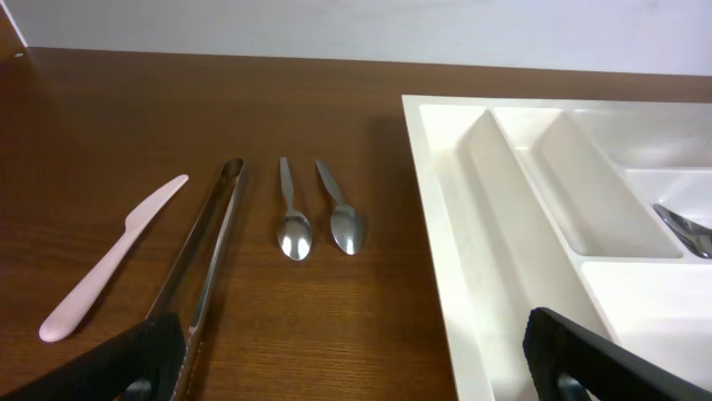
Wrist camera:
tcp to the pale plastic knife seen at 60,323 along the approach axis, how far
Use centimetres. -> about 10.5 cm
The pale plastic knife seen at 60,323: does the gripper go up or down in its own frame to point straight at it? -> down
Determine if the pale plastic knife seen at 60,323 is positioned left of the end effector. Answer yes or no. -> yes
